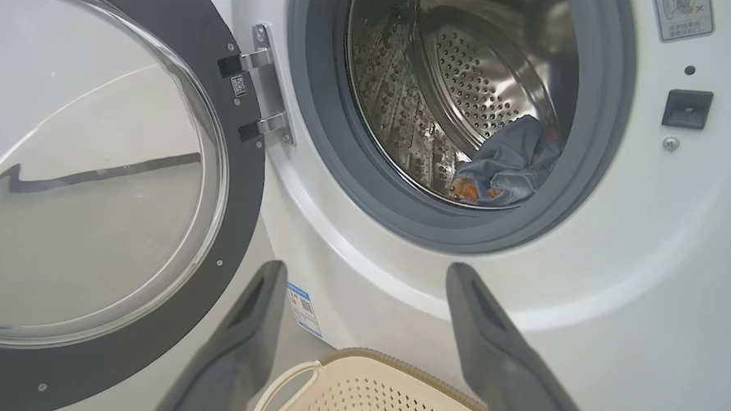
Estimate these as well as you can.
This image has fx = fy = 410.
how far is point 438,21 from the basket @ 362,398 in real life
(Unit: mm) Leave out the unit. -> 633
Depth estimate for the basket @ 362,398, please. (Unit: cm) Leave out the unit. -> 55.6
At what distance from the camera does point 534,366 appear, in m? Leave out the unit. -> 0.071
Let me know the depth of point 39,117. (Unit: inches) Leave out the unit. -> 14.9
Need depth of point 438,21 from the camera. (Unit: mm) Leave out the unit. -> 730
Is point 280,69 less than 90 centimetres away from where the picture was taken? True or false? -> True.
